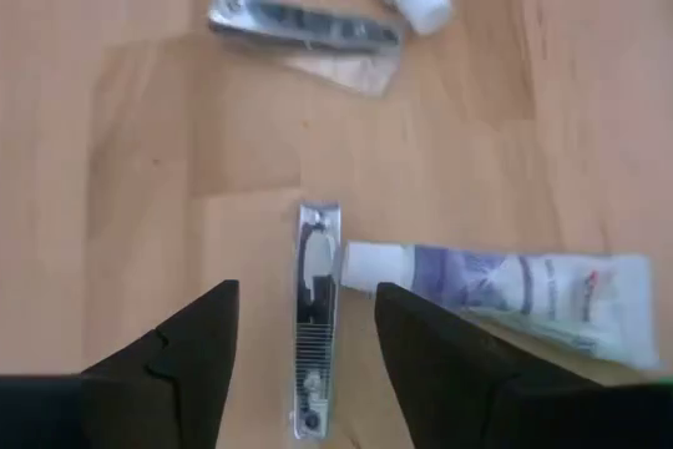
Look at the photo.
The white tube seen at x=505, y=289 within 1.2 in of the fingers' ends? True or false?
False
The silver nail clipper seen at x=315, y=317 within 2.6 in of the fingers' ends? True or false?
True
